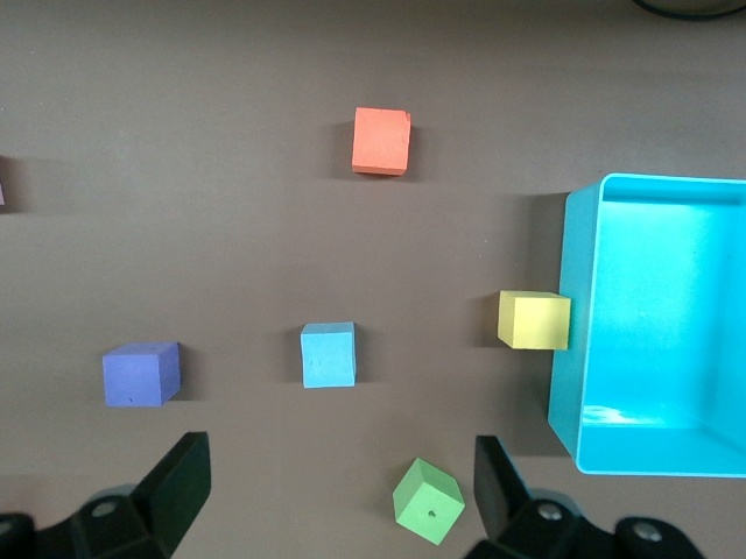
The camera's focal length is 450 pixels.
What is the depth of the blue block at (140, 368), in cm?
52.9
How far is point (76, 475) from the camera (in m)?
0.57
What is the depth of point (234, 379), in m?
0.56
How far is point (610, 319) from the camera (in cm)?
56.5
